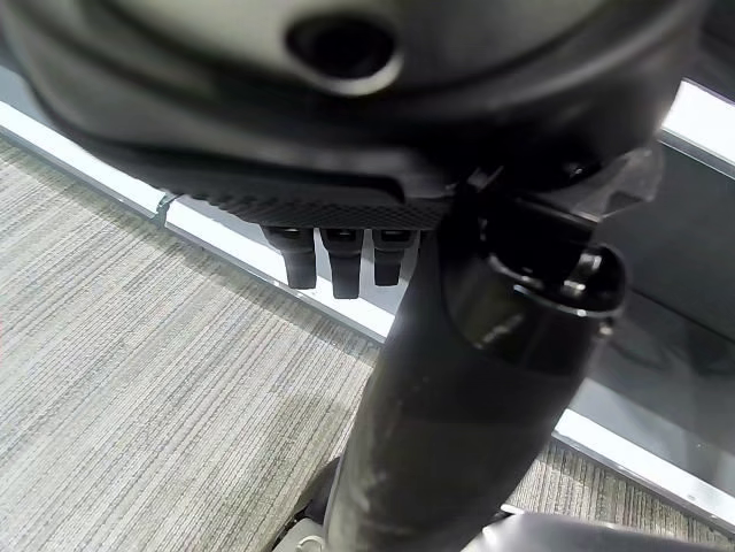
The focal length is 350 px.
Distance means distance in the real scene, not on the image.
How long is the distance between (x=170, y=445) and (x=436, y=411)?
1.808 ft

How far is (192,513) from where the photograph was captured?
458mm

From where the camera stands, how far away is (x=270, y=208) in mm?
73

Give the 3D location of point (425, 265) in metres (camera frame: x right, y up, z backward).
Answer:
(0.009, 0.005, -0.074)

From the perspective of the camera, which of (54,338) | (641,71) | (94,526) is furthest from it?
(54,338)

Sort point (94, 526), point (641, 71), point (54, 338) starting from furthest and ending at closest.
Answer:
point (54, 338) > point (94, 526) > point (641, 71)

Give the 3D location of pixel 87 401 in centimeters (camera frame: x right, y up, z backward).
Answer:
(-41.9, -15.8, -49.2)

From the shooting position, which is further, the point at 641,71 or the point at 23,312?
the point at 23,312

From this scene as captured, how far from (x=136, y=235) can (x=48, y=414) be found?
0.309 m

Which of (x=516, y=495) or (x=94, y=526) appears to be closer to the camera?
(x=94, y=526)

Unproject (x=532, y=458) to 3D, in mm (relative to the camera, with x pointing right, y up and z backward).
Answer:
(33, -37, -77)

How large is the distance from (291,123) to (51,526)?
2.049 ft

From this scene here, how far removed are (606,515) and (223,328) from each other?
2.279 ft

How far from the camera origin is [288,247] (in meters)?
0.116

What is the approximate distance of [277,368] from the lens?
567mm

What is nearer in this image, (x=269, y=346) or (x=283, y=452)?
(x=283, y=452)

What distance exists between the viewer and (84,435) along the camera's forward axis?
47.3cm

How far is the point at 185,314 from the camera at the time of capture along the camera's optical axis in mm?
577

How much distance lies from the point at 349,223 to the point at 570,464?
67.7cm

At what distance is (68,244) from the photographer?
0.593 meters

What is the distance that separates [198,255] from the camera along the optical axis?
0.632 metres

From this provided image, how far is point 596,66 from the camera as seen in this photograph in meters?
0.046

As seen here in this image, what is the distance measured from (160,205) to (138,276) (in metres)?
0.127
